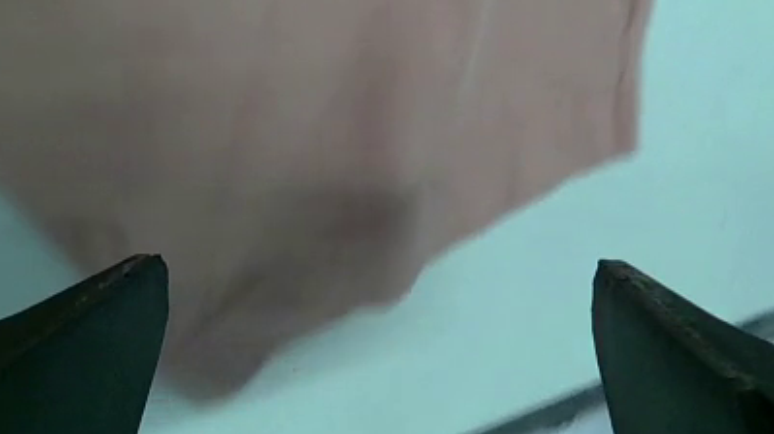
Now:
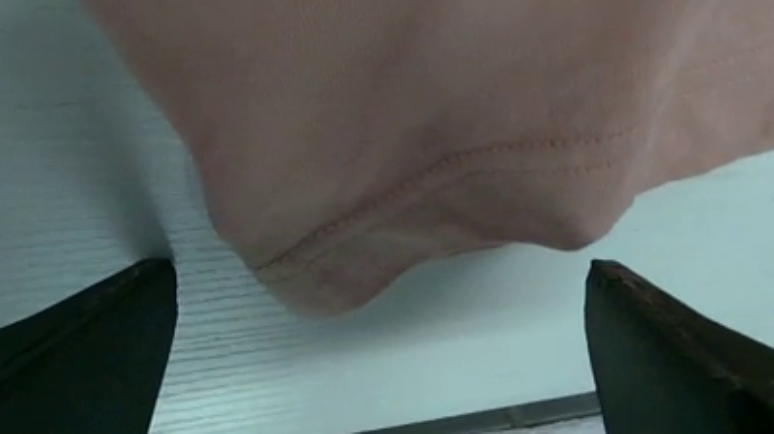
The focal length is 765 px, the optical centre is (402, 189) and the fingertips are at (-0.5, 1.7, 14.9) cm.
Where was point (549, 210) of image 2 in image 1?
[365, 281]
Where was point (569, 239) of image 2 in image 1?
[384, 303]
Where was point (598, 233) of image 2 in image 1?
[401, 298]
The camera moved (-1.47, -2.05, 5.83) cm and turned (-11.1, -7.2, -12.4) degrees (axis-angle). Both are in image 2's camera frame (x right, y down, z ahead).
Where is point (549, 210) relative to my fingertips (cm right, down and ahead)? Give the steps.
Same point in image 1: (365, 281)
Lens distortion: small
Without the rotation = (365, 281) rotated by (11.1, 7.2, 12.4) degrees = (458, 134)
Shift in x = 458 - 549 = -91 px
Pixels from centre = 458 - 402 = 56 px
Depth = (focal length * move right - pixels from centre * move ahead) / shift = (765 * (-1.47) - 56 * 5.83) / (-91) = (-1124.55 - 326.48) / (-91) = -1451.03 / (-91) = 15.9 cm
Right of the camera = (x - centre x) * depth / focal length = (549 - 402) * 15.9 / 765 = 3.1 cm
Down from the camera = (y - centre y) * depth / focal length = (210 - 189) * 15.9 / 765 = 0.4 cm
Offset = (right, down, depth) - fingertips = (3.1, 0.4, 15.9) - (-0.5, 1.7, 14.9) = (3.6, -1.3, 1.0) cm
Between the fingers? no
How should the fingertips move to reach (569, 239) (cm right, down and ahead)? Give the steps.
Same point in image 1: (384, 303)
Lens distortion: small
Without the rotation = (384, 303) rotated by (11.1, 7.2, 12.4) degrees = (472, 159)
Shift in x = 472 - 569 = -97 px
Pixels from centre = 472 - 402 = 70 px
Depth = (focal length * move right - pixels from centre * move ahead) / shift = (765 * (-1.47) - 70 * 5.83) / (-97) = (-1124.55 - 408.1) / (-97) = -1532.65 / (-97) = 15.8 cm
Right of the camera = (x - centre x) * depth / focal length = (569 - 402) * 15.8 / 765 = 3.4 cm
Down from the camera = (y - centre y) * depth / focal length = (239 - 189) * 15.8 / 765 = 1.0 cm
Offset = (right, down, depth) - fingertips = (3.4, 1.0, 15.8) - (-0.5, 1.7, 14.9) = (3.9, -0.7, 0.9) cm
Between the fingers? maybe
